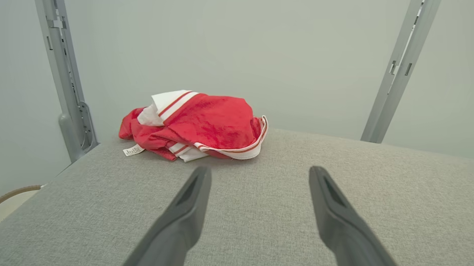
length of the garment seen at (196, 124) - 246 millimetres
